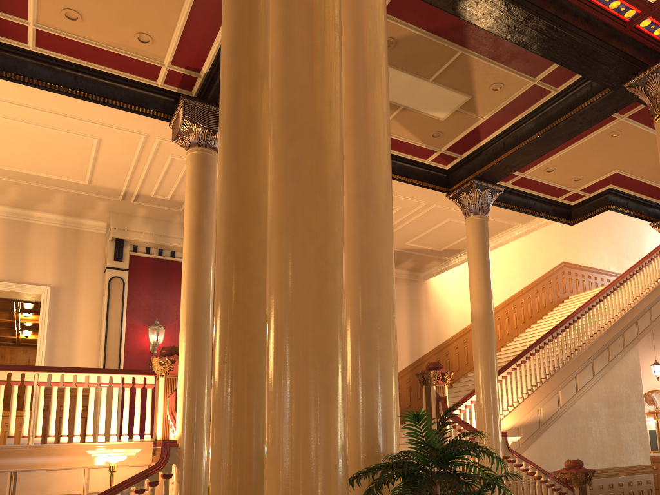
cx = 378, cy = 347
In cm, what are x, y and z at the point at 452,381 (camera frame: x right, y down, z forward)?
(204, 89, 1447)

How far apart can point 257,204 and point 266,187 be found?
0.13 metres

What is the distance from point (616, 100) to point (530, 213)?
10.9 feet

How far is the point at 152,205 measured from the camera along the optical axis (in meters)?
9.94

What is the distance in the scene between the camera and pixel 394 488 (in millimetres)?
3014

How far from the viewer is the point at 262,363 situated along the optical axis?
9.97 ft

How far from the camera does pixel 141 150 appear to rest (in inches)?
322

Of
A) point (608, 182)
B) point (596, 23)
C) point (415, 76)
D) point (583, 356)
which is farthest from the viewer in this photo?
point (583, 356)

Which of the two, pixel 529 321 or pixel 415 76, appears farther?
pixel 529 321

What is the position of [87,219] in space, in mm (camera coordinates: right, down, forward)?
(-5381, -2384, 10448)

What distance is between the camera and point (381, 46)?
3.87 m

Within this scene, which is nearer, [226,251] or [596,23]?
[226,251]

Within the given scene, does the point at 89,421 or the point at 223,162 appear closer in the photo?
the point at 223,162

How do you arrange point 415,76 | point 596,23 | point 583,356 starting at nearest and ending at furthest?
point 596,23 < point 415,76 < point 583,356

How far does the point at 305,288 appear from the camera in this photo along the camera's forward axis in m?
2.33

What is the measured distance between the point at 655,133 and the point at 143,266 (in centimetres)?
894

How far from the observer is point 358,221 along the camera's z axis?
360 cm

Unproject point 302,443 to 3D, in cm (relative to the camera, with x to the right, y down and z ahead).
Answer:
(-28, 38, 222)

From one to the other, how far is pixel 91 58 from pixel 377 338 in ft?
16.8

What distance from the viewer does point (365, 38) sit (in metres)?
3.82

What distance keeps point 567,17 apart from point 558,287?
1246cm

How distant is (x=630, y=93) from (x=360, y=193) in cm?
470

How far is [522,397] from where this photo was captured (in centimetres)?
1054
